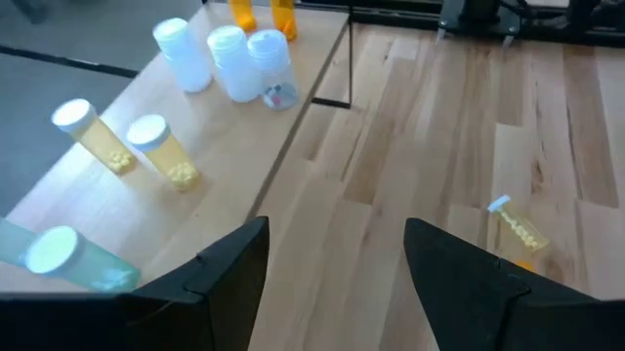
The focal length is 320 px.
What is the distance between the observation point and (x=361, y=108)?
482 millimetres

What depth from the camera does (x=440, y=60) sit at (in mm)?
520

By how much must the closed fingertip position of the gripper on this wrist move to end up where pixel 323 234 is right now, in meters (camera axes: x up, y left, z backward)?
(-0.048, -0.001, -0.269)

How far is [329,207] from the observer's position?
1.302 ft

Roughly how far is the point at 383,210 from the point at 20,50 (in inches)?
122.46

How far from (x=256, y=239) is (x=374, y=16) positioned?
611 millimetres

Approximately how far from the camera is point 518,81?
477 mm

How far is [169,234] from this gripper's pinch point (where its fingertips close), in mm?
172

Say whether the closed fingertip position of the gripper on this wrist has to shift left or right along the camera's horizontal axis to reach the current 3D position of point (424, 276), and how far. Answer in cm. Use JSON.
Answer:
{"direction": "right", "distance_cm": 2.2}

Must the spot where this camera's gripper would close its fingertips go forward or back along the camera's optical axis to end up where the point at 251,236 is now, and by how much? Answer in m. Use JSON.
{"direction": "back", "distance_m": 0.022}

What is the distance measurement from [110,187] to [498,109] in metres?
0.48

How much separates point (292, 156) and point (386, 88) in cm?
19.1

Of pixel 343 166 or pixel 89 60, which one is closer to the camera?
pixel 343 166

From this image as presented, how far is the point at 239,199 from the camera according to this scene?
0.24 meters

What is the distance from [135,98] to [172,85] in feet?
0.13

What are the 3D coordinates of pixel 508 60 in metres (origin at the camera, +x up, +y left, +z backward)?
(0.189, -0.312, -0.503)

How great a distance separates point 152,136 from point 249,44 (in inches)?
4.46

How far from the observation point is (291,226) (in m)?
0.39

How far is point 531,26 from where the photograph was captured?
1.658 feet

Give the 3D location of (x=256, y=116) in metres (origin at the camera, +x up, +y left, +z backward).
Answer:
(0.056, 0.053, -0.290)

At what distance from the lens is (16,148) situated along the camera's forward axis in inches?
68.34

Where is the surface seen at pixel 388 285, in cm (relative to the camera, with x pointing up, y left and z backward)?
(-11.5, -7.9, -33.9)

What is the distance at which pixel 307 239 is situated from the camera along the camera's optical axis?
1.238 ft

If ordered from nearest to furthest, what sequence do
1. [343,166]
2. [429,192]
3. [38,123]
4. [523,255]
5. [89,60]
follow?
1. [523,255]
2. [429,192]
3. [343,166]
4. [38,123]
5. [89,60]

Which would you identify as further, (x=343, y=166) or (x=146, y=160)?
(x=343, y=166)

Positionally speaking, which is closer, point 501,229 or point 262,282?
point 262,282

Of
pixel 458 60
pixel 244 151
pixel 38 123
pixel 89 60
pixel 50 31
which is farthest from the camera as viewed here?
pixel 50 31
